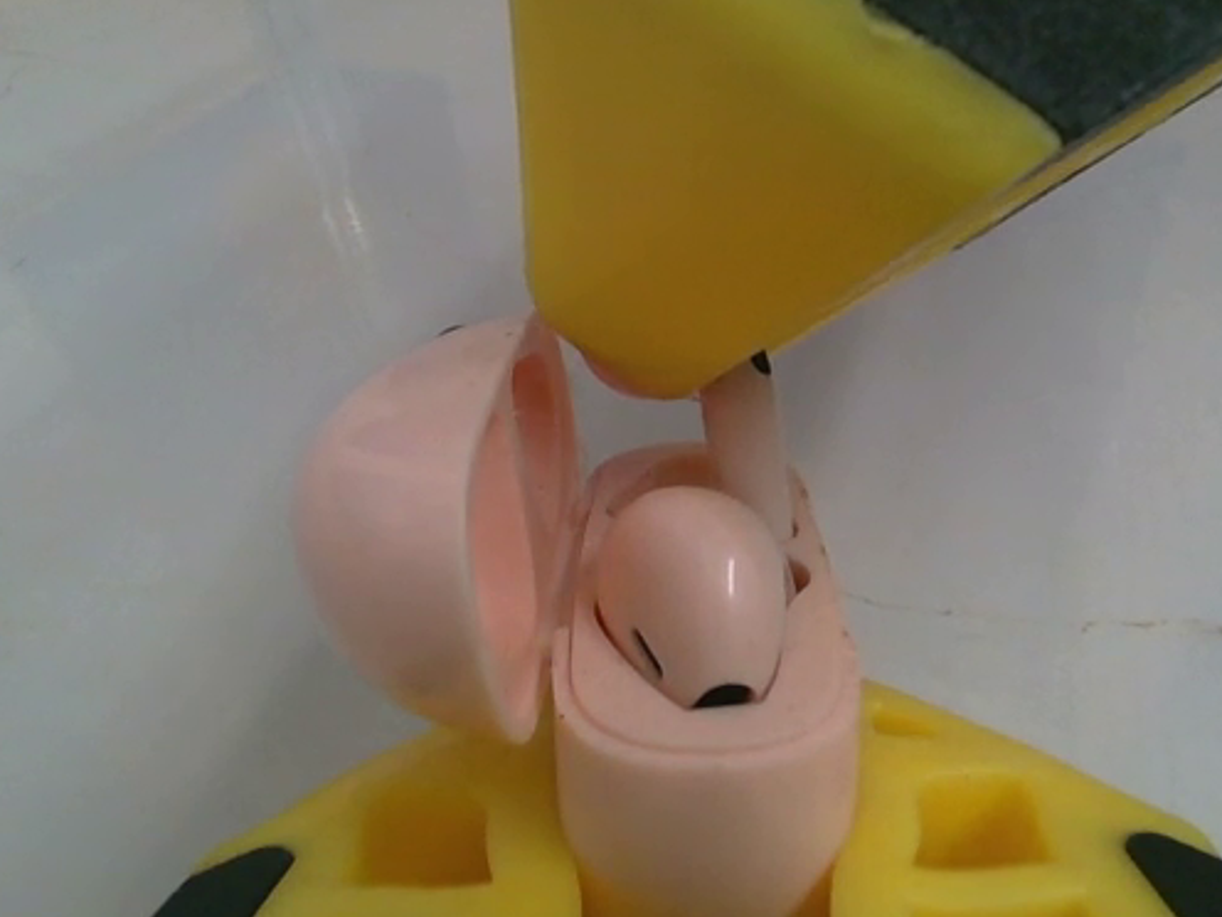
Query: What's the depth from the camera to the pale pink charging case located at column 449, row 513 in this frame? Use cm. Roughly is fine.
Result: The distance between the lens and the pale pink charging case located at column 449, row 513 is 6 cm.
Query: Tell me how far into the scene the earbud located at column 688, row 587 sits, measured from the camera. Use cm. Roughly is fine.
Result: Along the camera's viewing axis, the earbud located at column 688, row 587 is 6 cm out.
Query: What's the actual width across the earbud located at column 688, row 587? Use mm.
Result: The estimated width of the earbud located at column 688, row 587 is 13 mm.
